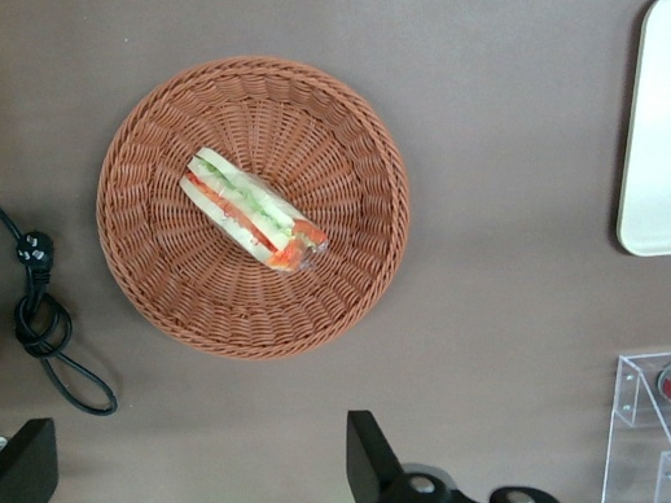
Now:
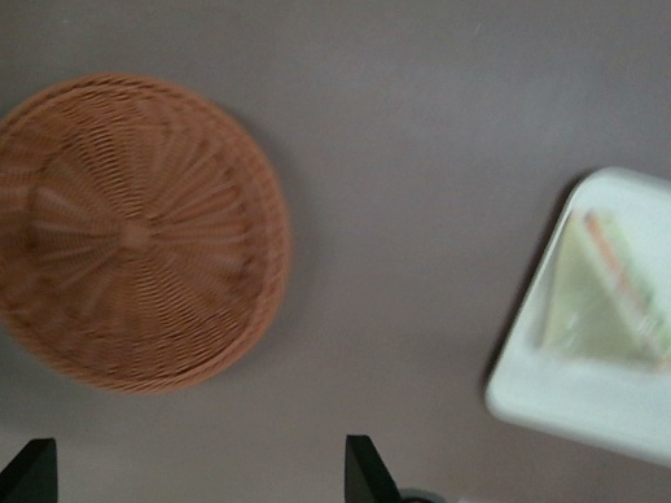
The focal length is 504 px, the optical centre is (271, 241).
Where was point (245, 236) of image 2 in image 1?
[353, 175]
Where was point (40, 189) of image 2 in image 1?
[155, 200]
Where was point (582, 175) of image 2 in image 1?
[648, 5]
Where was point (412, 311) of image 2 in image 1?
[525, 192]
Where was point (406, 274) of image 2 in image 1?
[507, 159]
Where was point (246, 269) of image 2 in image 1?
[364, 204]
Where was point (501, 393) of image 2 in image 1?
[633, 239]
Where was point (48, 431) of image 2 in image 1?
[227, 420]
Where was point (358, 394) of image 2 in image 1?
[498, 287]
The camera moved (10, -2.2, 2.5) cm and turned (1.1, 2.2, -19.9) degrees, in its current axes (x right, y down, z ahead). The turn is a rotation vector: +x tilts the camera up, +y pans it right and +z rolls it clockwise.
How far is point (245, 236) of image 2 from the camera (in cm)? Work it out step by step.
In image 1: (353, 175)
Lens distortion: small
Without the rotation = (353, 175) rotated by (-1.1, -2.2, 19.9) degrees = (349, 213)
Parallax in x = 349 − 245 = 104 px
Pixels from centre = 349 − 271 = 78 px
Depth = (focal length × move right − pixels from centre × move ahead) / parallax = (504 × 10 − 78 × 2.5) / 104 = (5040 − 195) / 104 = 4845 / 104 = 46.6 cm
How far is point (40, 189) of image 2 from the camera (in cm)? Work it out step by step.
In image 1: (155, 200)
Lens distortion: small
Without the rotation = (155, 200) rotated by (-1.1, -2.2, 19.9) degrees = (155, 169)
Parallax in x = 155 − 40 = 115 px
Pixels from centre = 155 − 271 = -116 px
Depth = (focal length × move right − pixels from centre × move ahead) / parallax = (504 × 10 − (-116) × 2.5) / 115 = (5040 − (-290)) / 115 = 5330 / 115 = 46.3 cm
